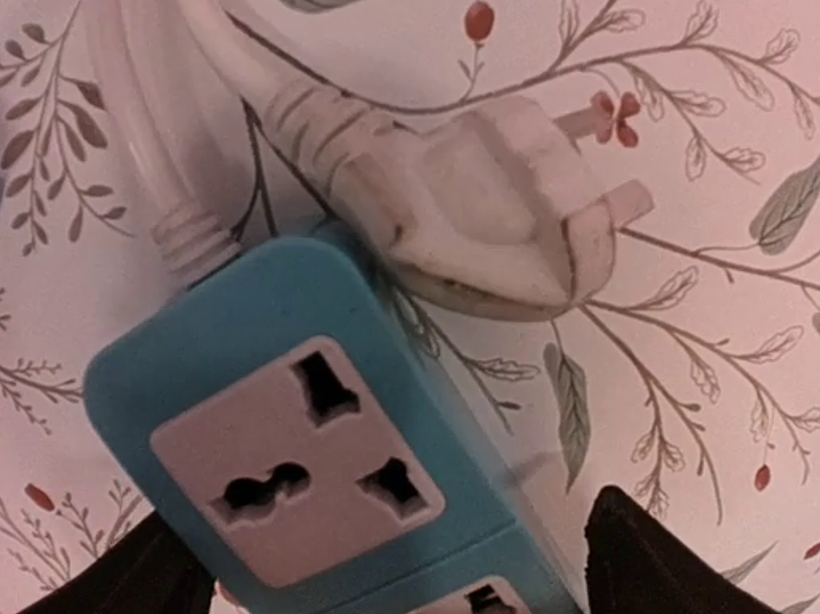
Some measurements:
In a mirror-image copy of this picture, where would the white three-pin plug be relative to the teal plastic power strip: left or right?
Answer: left
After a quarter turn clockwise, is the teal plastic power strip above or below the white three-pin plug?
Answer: above
